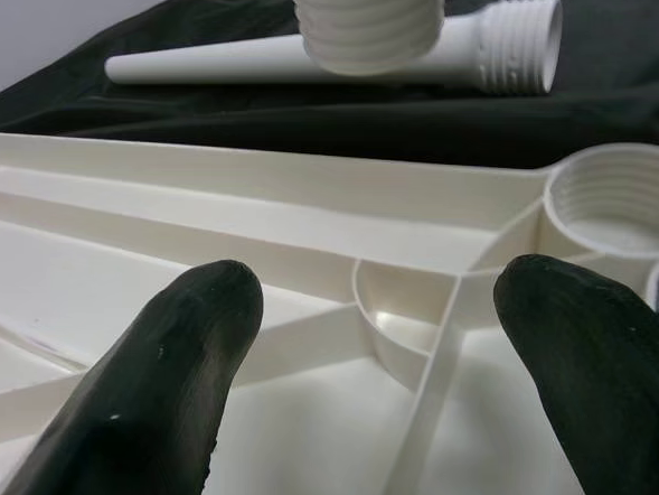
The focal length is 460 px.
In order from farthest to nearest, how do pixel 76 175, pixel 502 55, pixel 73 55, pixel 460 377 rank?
pixel 73 55 → pixel 76 175 → pixel 502 55 → pixel 460 377

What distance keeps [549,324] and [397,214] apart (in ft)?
0.460

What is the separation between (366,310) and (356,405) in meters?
0.036

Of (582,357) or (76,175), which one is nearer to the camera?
(582,357)

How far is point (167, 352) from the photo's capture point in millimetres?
64

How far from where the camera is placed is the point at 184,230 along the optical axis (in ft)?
0.772

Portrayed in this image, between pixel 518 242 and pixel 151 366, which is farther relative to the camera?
pixel 518 242

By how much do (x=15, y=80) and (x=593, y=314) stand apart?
572 mm

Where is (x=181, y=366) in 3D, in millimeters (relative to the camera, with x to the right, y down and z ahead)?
(-21, 17, 64)

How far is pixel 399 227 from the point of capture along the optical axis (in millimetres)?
211

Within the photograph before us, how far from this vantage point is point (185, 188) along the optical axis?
0.922 ft

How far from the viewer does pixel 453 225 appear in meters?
0.202

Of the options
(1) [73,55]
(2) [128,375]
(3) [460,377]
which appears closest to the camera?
(2) [128,375]

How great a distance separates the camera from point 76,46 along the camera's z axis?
517mm

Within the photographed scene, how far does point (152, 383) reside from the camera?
59 mm

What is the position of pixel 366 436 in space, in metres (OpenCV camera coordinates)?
(0.012, 0.063, 0.148)

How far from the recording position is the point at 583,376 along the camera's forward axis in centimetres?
7.0

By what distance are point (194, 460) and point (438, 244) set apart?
149mm

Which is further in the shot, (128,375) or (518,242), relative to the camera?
(518,242)

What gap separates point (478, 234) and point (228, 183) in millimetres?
144

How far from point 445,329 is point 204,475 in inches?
3.87

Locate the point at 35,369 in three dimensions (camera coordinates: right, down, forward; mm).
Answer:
(-138, 57, 212)

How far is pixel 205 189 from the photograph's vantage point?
273 millimetres
